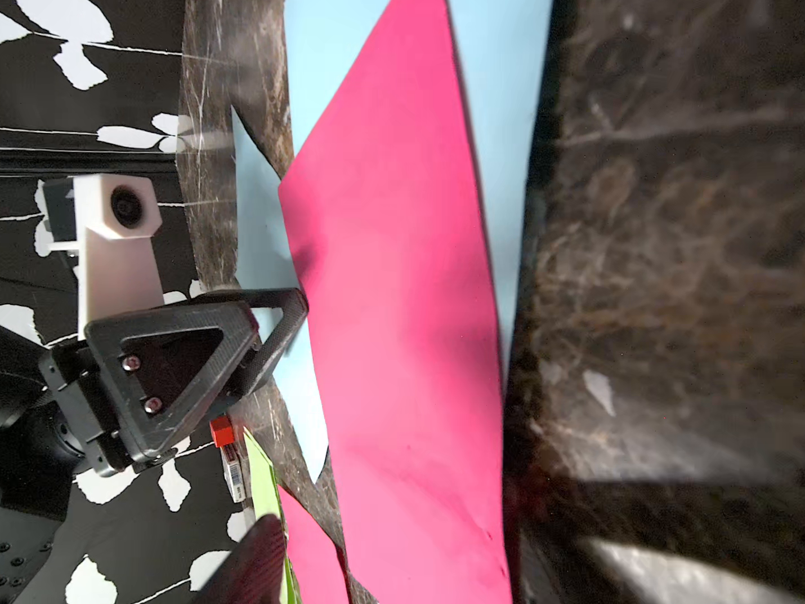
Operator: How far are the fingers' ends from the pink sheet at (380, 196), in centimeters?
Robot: About 9.2 cm straight-line.
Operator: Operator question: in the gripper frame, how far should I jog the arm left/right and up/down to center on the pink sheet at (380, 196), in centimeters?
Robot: It's 0.5 cm to the left and 6.3 cm up in the gripper's frame.
